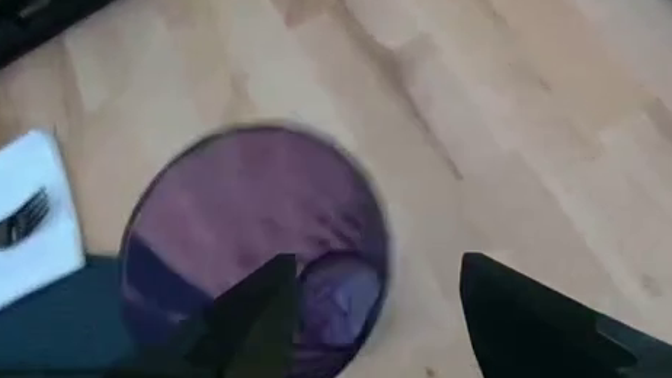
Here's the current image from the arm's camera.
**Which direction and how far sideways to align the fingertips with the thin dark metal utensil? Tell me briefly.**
About 25.5 cm left, I think.

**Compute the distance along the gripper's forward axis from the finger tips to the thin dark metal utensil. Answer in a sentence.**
It's 23.1 cm.

